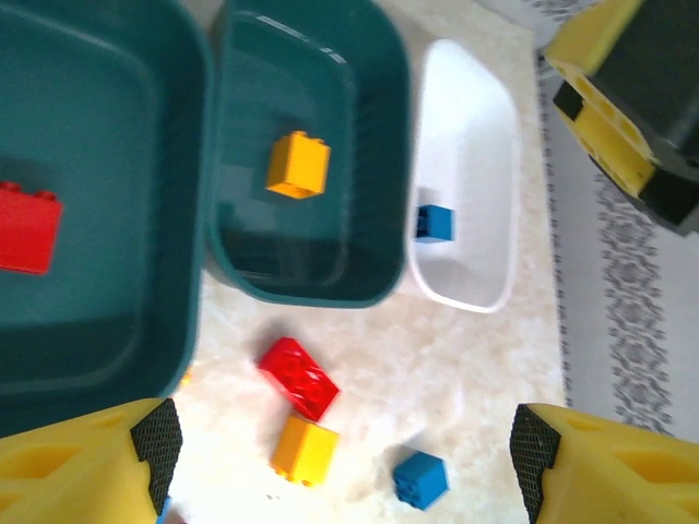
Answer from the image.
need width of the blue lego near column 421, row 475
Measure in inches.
2.0
